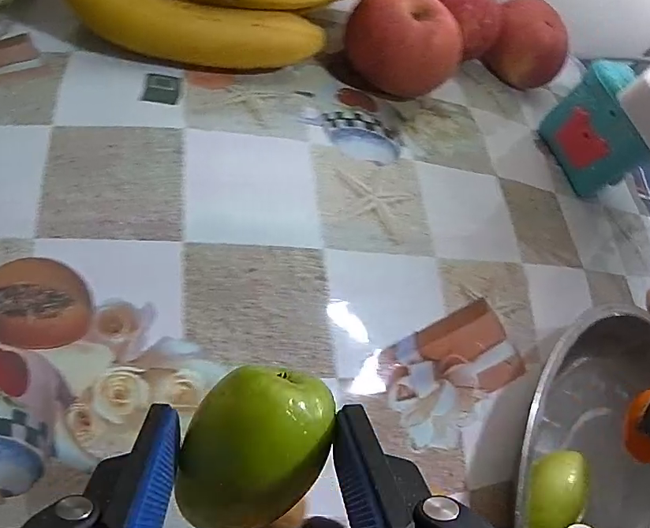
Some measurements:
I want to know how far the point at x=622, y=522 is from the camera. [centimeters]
24.7 cm

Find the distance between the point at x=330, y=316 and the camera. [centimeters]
22.0 cm

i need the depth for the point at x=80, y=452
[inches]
6.2 in

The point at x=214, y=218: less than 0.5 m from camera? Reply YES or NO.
YES

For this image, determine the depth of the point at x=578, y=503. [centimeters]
19.6 cm

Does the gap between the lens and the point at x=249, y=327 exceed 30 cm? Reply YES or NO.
NO

